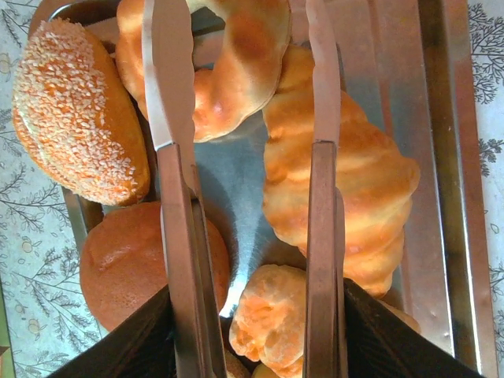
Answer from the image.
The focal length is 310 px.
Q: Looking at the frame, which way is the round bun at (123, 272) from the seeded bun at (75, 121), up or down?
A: down
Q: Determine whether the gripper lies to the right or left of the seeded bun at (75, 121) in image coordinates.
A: right
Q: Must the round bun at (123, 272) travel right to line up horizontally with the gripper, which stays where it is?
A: yes
